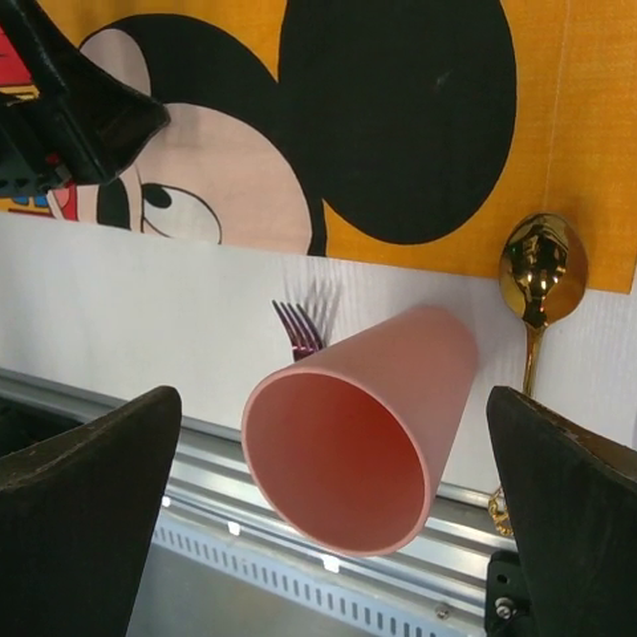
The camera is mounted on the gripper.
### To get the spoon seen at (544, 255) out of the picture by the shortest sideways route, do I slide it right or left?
Right

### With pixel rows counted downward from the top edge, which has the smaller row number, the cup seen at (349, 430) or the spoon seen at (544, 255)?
The spoon

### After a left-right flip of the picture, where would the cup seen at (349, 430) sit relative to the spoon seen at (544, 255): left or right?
Right

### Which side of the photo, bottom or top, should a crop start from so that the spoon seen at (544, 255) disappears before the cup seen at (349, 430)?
Top

